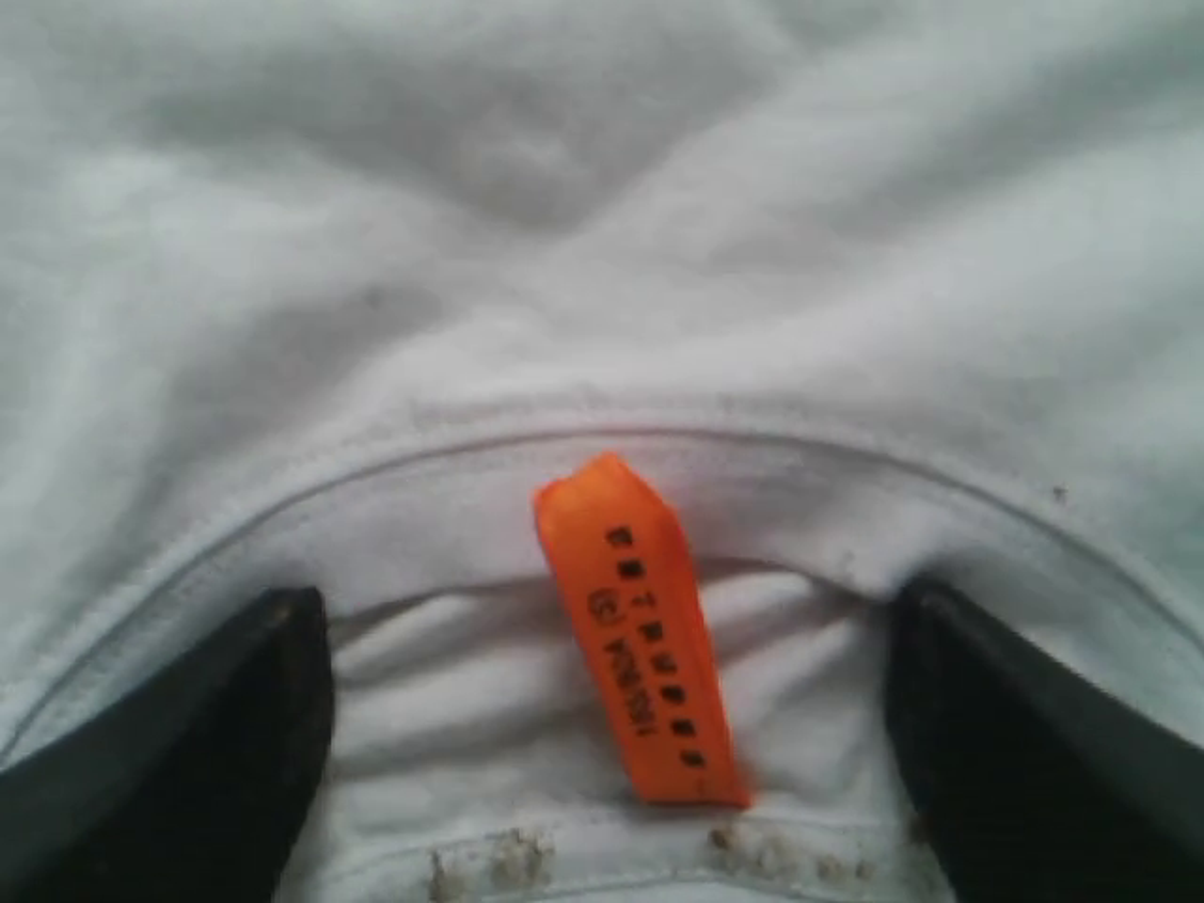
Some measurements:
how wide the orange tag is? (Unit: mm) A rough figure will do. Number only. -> 14
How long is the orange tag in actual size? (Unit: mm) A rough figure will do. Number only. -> 44
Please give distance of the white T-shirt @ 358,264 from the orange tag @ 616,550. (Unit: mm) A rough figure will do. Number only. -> 43
